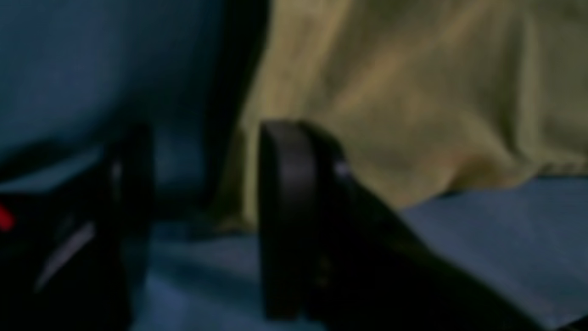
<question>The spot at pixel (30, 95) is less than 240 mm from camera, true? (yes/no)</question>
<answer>yes</answer>
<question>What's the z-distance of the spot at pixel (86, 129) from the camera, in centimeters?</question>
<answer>approximately 11.5 cm</answer>
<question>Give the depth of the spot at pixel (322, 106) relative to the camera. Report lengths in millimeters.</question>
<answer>approximately 141 mm</answer>
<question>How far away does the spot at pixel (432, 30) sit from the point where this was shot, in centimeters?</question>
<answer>approximately 15.5 cm</answer>
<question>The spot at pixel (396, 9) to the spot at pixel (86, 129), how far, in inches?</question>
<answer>approximately 3.9 in</answer>
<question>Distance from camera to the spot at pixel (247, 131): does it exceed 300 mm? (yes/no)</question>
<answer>no</answer>
